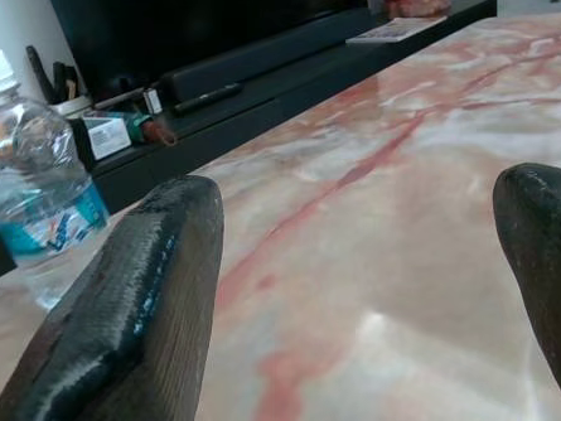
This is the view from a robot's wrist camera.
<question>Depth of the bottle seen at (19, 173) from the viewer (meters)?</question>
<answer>~0.250 m.</answer>
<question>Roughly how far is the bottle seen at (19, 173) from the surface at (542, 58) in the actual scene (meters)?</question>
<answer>~0.481 m.</answer>
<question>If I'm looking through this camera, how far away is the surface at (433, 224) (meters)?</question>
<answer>~0.283 m.</answer>
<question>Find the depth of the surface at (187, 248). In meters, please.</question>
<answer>~0.073 m.</answer>
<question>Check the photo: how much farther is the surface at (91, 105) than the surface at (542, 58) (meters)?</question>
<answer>~0.572 m.</answer>
